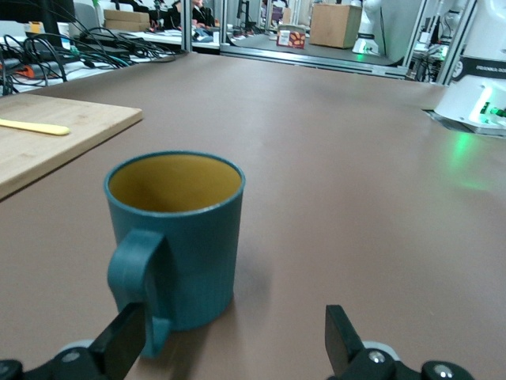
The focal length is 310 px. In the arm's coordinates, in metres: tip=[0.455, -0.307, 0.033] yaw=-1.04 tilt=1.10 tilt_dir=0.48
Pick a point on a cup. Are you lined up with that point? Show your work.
Cup: pixel (175, 201)
Spot straight below the gripper: (233, 351)
Error right in the image ≈ -0.049 m
Error up in the image ≈ 0.081 m
Image right, in the arm's axes = (cos(yaw), sin(yaw)) = (cos(-1.04), sin(-1.04)) = (0.506, -0.862)
Image up, in the arm's axes = (-sin(yaw), cos(yaw)) = (0.862, 0.506)
Move = error right * image right + error up * image up = -0.049 * (0.506, -0.862) + 0.081 * (0.862, 0.506) = (0.045, 0.083) m
New position = tip + move = (0.455, -0.307) + (0.045, 0.083) = (0.500, -0.224) m
Length of the move = sqrt(0.045^2 + 0.083^2) = 0.094 m
Lined up (within 0.02 m)? 0.094 >= 0.02, so no
